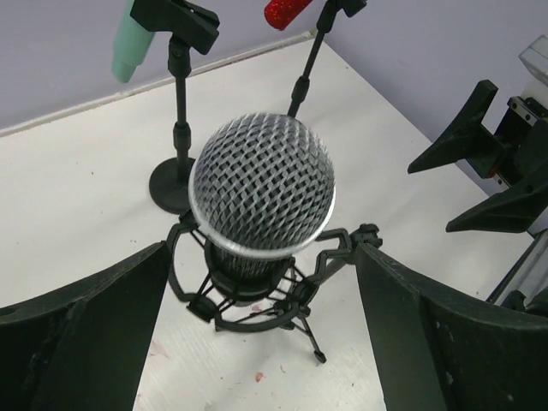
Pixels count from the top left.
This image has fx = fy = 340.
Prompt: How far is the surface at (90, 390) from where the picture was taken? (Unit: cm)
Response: Maybe 8.8 centimetres.

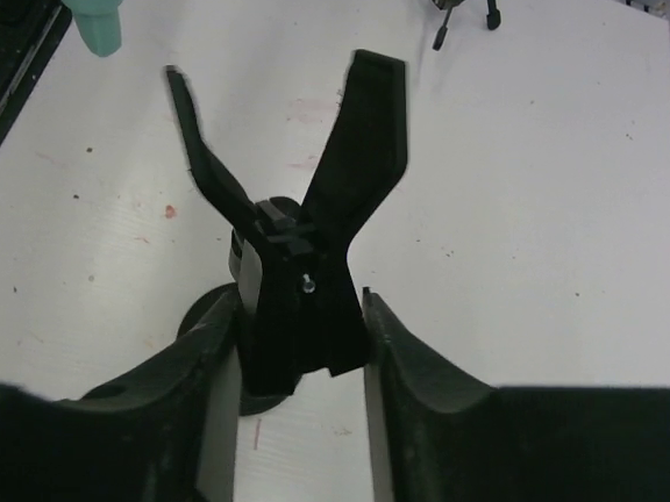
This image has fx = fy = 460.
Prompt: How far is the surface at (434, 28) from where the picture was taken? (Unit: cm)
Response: Maybe 54.5 centimetres.

